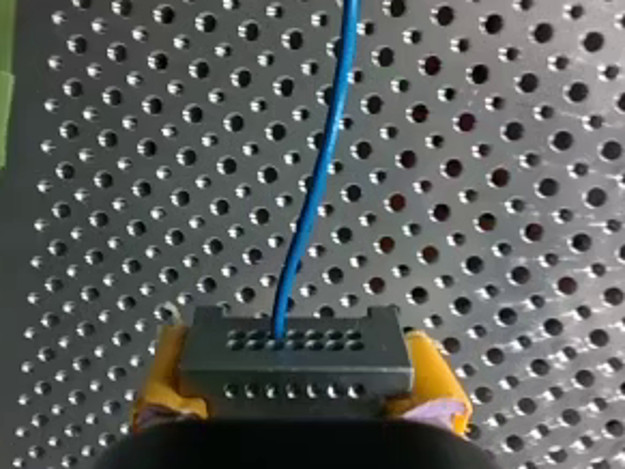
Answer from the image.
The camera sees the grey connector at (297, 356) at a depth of 4.8 inches.
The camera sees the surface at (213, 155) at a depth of 11.9 inches.
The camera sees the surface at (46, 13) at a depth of 11.8 inches.
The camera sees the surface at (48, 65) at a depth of 12.0 inches.
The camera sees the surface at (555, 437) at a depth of 12.0 inches.
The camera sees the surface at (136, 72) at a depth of 11.8 inches.
